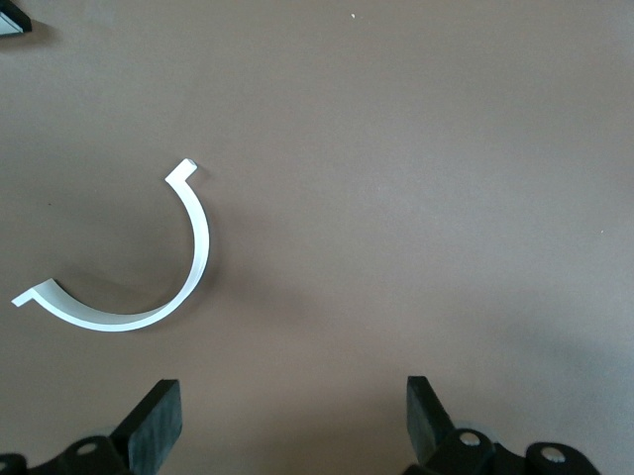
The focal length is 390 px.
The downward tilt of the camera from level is 82°.
